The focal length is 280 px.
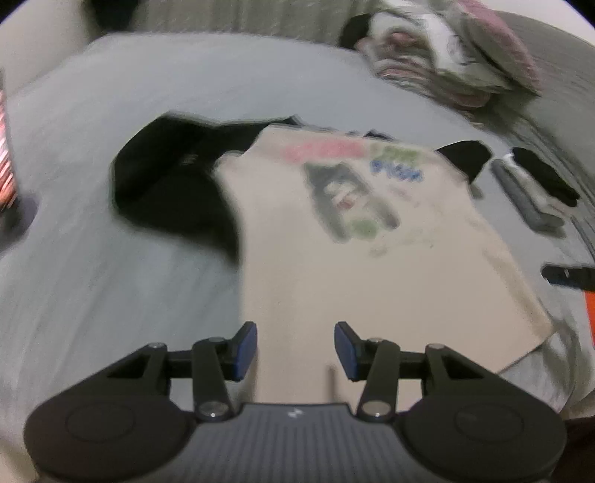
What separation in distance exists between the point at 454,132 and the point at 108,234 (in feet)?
2.64

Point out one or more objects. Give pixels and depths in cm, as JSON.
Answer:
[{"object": "grey bed", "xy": [112, 260], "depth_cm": 20.0}]

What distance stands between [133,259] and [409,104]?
81.4 cm

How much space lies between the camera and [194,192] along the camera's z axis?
0.25 meters

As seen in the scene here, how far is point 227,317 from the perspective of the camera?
194 mm

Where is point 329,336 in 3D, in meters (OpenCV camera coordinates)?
(0.025, 0.055, 0.202)

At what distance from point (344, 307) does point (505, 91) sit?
1.16 meters

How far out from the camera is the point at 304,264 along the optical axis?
23.9 cm

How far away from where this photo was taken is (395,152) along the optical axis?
0.36 metres

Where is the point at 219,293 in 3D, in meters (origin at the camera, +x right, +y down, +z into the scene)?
(-0.057, 0.024, 0.204)

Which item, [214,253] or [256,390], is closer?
[256,390]

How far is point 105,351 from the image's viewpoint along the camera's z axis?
0.15 meters

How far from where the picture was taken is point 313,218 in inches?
10.87

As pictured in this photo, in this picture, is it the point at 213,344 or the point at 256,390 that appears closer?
the point at 213,344

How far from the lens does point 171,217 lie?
0.23m

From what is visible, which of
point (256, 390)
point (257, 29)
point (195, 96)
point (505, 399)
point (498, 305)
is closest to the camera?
point (505, 399)

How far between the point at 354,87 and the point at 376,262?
63.2 centimetres

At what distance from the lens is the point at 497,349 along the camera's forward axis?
220mm
